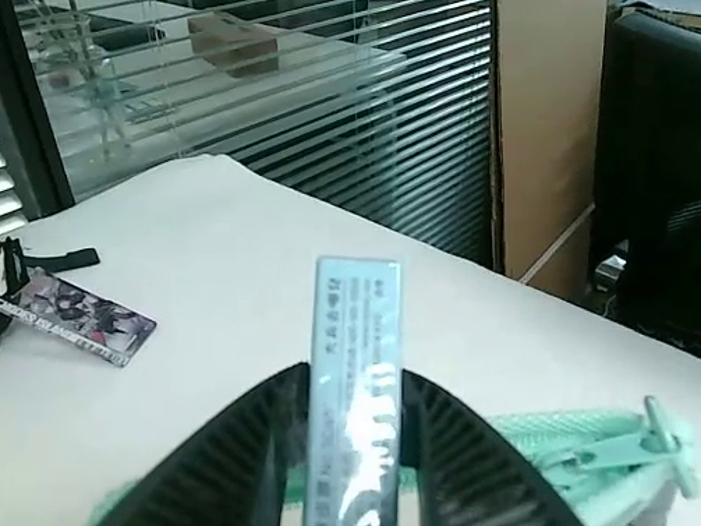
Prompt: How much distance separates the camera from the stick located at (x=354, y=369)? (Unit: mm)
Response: 126 millimeters

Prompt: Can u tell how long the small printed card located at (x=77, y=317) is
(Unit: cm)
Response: 9.2 centimeters

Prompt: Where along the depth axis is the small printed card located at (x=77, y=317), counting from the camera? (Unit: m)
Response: 0.452 meters

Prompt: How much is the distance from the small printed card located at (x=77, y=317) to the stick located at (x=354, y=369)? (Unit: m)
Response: 0.390 meters

